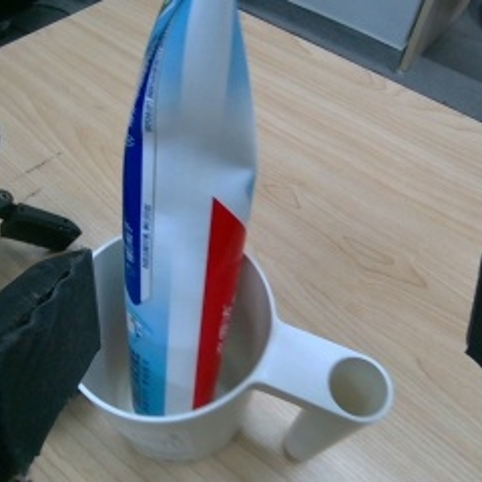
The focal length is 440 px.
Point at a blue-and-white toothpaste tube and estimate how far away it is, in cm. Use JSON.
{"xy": [189, 167], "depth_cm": 13.3}
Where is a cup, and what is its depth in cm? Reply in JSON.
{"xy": [284, 362], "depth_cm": 14.3}
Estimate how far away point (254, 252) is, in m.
0.28
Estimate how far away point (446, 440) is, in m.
0.23
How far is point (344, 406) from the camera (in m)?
0.15
